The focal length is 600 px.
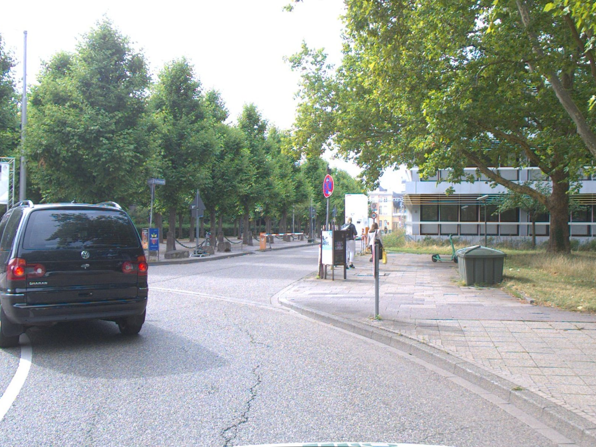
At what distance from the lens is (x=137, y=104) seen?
25.5m

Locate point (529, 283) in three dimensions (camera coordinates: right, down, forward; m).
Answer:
(5.06, 1.25, 13.02)

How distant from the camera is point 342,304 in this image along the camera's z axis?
33.7 ft

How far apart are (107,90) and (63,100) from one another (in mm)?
1867

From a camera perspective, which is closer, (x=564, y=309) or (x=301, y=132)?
(x=564, y=309)

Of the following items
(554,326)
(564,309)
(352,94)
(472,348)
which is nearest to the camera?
(472,348)

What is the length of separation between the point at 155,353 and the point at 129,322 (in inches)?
39.6

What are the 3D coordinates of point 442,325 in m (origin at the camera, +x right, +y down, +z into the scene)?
(1.95, 1.31, 8.07)

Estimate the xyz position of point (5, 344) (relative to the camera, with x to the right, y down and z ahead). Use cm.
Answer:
(-339, 133, 711)

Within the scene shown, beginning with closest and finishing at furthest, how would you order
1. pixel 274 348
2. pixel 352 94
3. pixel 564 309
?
pixel 274 348 < pixel 564 309 < pixel 352 94

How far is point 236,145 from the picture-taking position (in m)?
39.1

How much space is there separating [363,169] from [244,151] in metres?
10.5

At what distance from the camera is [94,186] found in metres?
25.2

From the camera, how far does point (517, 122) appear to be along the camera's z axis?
28160mm

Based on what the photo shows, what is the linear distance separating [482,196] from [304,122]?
20895mm

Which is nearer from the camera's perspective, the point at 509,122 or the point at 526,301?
the point at 526,301

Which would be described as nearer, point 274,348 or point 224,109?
point 274,348

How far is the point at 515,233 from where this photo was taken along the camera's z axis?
1670 inches

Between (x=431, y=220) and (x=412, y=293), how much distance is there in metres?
32.1

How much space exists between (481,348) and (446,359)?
1.96ft

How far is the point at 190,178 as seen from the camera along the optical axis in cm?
3078

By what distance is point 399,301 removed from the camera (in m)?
10.9

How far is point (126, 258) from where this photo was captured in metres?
7.31
